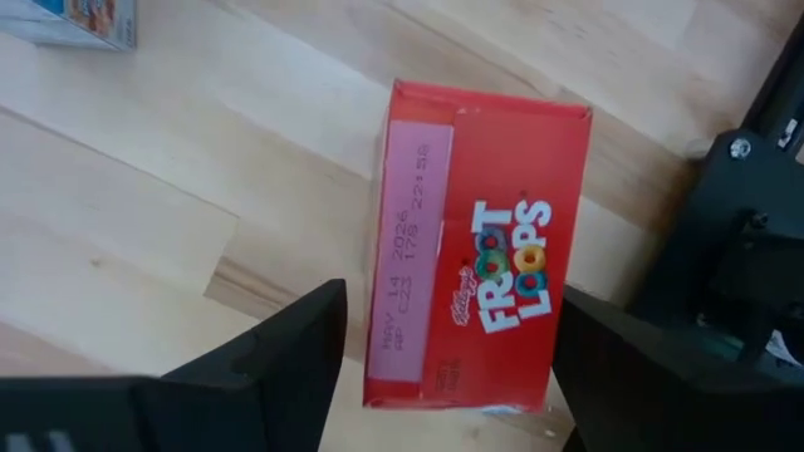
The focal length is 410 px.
Question: Calculate the end-effector-frame translation, excluding approach, that aligns the gripper with the upright red box near [478, 283]. Roughly is fine.
Answer: right 5 millimeters, up 14 millimeters

Question: How far is the upright red box near [478, 283] from where the picture was taken? Roughly is fine.
Answer: roughly 87 millimeters

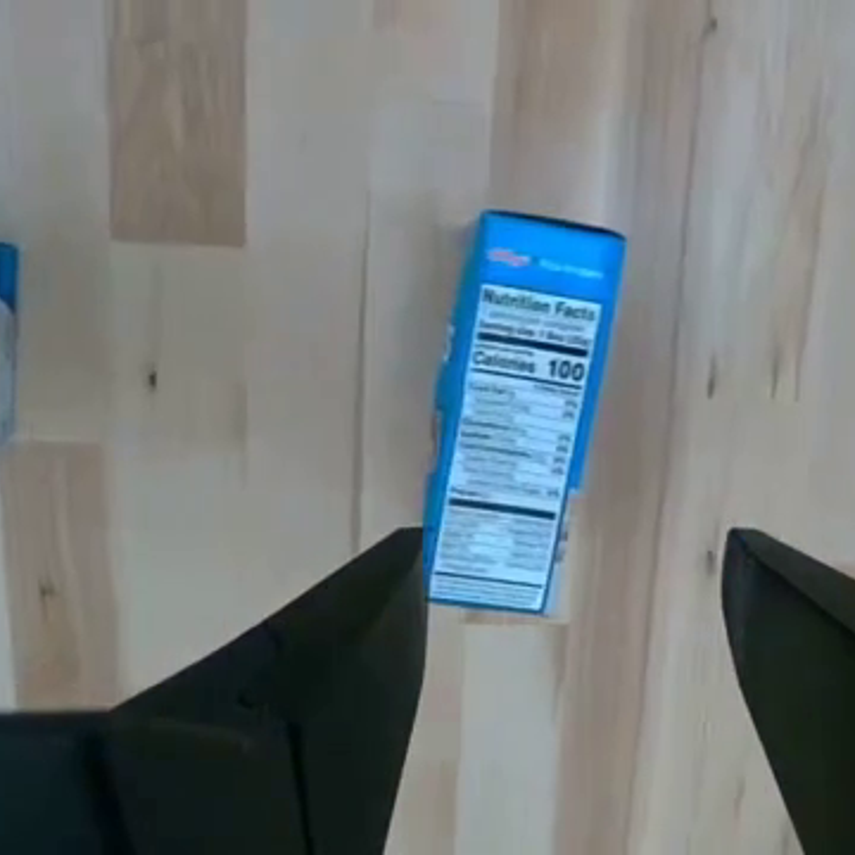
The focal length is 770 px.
Question: How far is the blue cereal box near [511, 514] from where the picture was taken? Roughly is fine.
Answer: roughly 242 millimeters

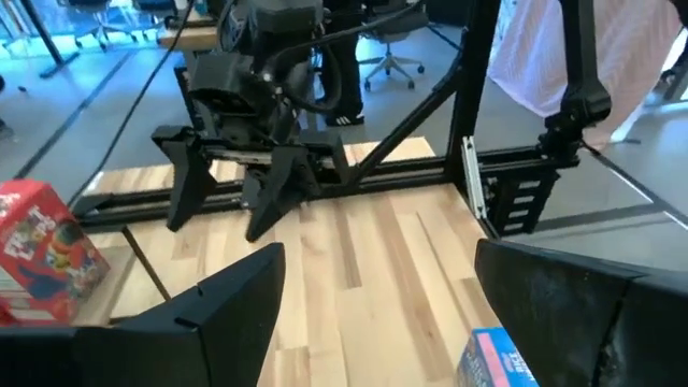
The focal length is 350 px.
Question: How far is the red box near [43, 253] from where the picture was taken? Roughly is fine.
Answer: roughly 300 millimeters

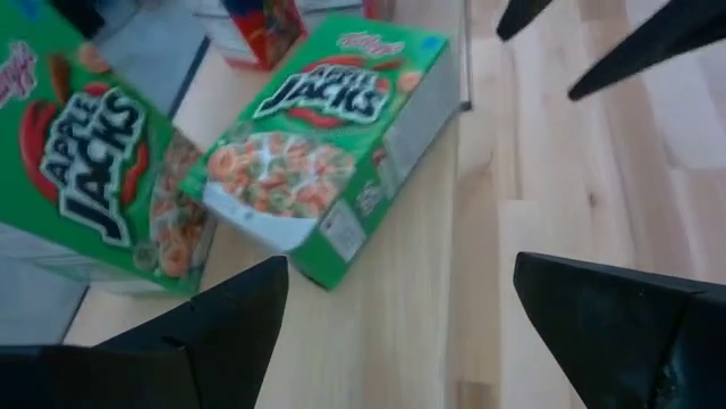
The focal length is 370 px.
Question: How far is the flat green box near [319, 170] from where the picture was taken? Roughly is fine.
Answer: roughly 147 millimeters

